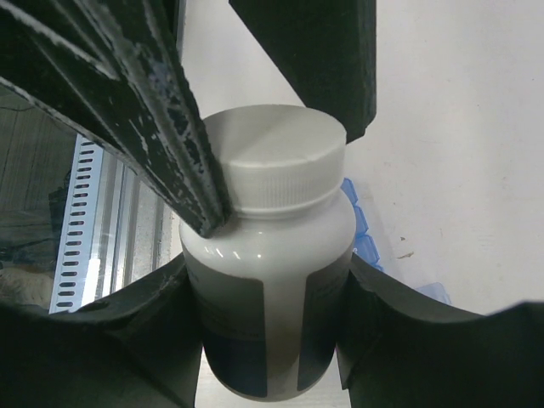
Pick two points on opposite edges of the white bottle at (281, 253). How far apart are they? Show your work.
Real span ≈ 4.5 cm
Edges: (181, 236), (348, 265)
Span in pixels = √((348 - 181)² + (265 - 236)²) = 169 px
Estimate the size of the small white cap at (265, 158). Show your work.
Real span ≈ 2.8 cm
Edges: (222, 166), (344, 146)
Span in pixels = √((344 - 222)² + (166 - 146)²) = 124 px
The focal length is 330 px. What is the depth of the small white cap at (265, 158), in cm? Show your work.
Depth = focal length × real span / span in pixels = 330 × 2.8 / 124 = 7.5 cm
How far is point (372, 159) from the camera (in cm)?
34.1
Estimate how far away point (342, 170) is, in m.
0.080
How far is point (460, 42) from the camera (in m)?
0.369
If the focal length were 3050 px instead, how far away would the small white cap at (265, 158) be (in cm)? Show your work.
Depth = focal length × real span / span in pixels = 3050 × 2.8 / 124 = 68.9 cm
